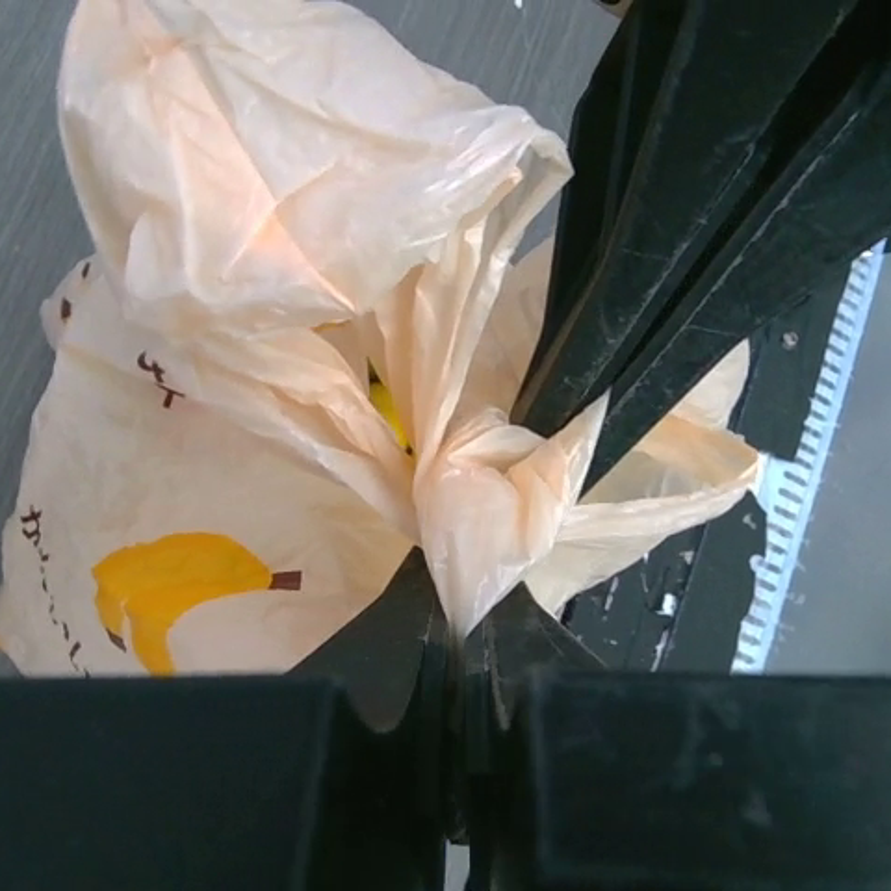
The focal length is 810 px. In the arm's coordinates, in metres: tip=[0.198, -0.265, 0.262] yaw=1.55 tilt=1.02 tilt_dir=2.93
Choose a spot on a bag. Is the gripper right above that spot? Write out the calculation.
Bag: pixel (303, 212)
Going straight down, the gripper lands at: (452, 546)
Offset right in the image ≈ -0.035 m
Offset up in the image ≈ 0.038 m
Image right, in the arm's axes = (cos(yaw), sin(yaw)) = (cos(1.55), sin(1.55)) = (0.021, 1.000)
Image up, in the arm's axes = (-sin(yaw), cos(yaw)) = (-1.000, 0.021)
Move = offset right × image right + offset up × image up = -0.035 × (0.021, 1.000) + 0.038 × (-1.000, 0.021) = (-0.039, -0.034) m
New position = tip + move = (0.198, -0.265) + (-0.039, -0.034) = (0.159, -0.299) m
Distance to move = √((-0.039)² + (-0.034)²) = 0.052 m
Lined up (within 0.02 m)? 0.052 ≥ 0.02, so no
